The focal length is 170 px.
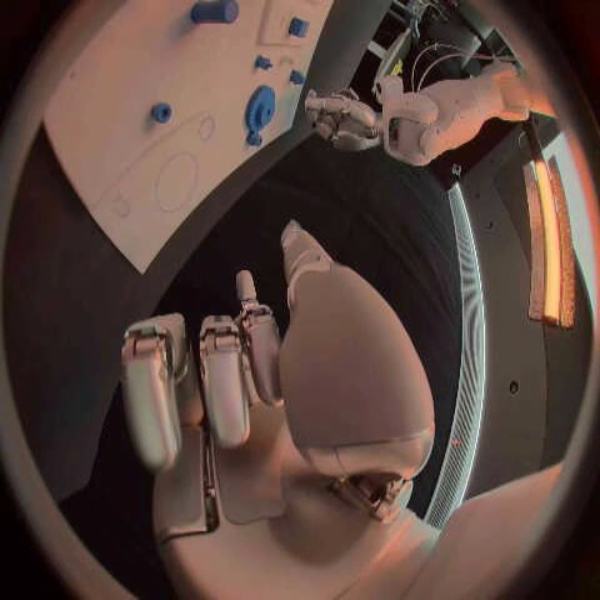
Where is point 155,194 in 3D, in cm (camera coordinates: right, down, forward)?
(-15.0, -9.0, 12.9)

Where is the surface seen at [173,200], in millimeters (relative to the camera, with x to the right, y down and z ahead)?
(-150, -97, 161)

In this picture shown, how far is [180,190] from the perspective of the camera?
0.164 metres

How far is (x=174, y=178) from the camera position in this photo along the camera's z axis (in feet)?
0.468

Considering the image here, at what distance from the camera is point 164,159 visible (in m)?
0.115

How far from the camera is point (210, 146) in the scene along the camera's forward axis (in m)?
0.166

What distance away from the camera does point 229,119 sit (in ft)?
0.529

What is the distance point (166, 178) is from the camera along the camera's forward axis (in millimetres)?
132

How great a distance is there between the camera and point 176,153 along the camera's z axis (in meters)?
0.125

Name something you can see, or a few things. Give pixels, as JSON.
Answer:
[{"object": "lit strip", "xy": [549, 213]}]

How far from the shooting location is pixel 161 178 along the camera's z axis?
12.6 centimetres
